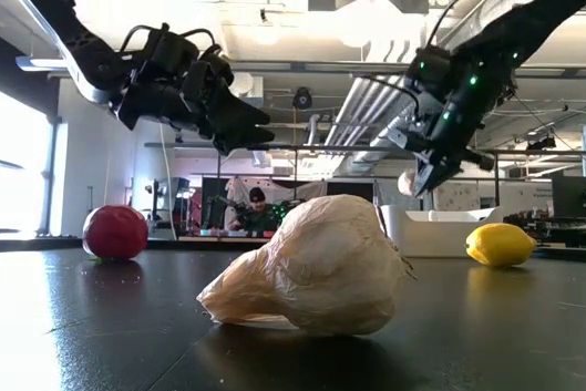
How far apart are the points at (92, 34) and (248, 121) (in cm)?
23.6
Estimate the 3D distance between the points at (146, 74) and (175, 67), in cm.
4.6
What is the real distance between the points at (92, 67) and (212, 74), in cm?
15.4
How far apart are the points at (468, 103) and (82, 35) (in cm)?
53.7
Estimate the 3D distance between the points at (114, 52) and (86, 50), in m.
0.033
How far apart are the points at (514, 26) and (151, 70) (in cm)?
50.1
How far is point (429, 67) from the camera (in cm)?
55.7
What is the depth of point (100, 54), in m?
0.465
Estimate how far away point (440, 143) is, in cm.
55.6
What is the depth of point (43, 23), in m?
0.467
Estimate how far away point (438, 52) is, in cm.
56.9
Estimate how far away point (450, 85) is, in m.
0.557
